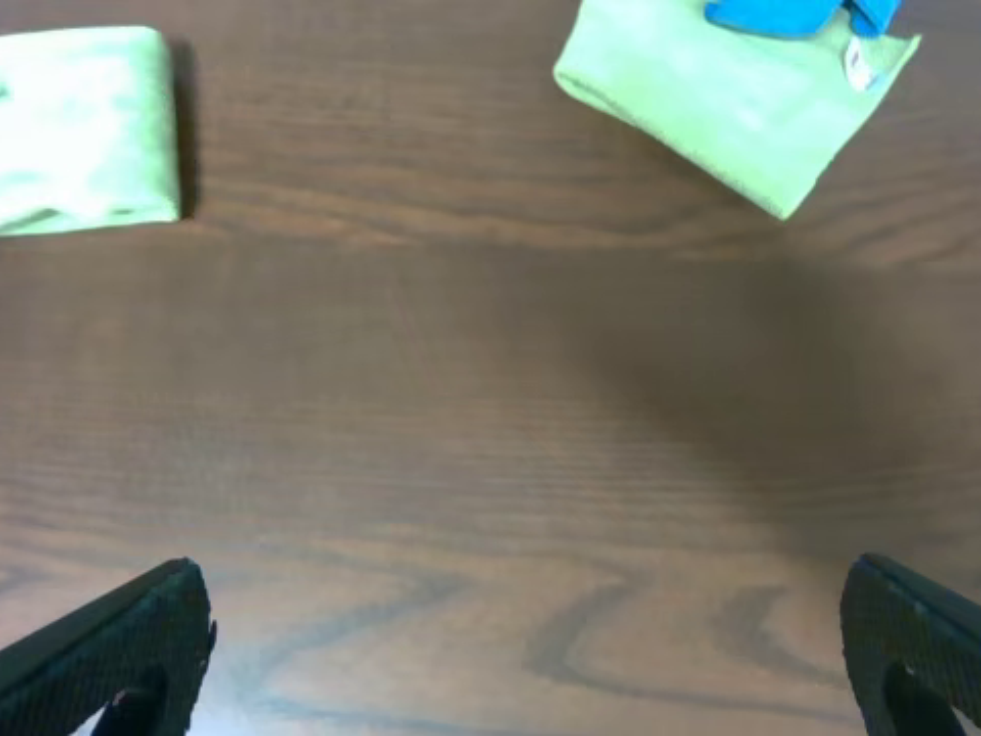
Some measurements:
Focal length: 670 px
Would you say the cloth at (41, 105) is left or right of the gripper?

left

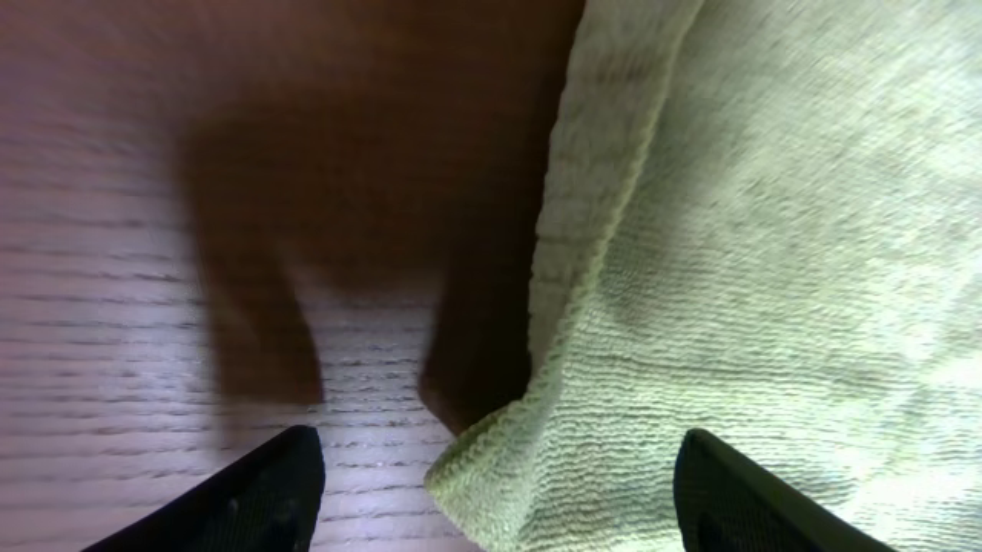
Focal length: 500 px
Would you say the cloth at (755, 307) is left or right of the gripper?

right

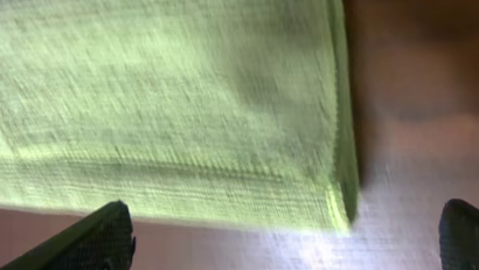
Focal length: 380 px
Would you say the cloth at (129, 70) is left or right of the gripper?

left

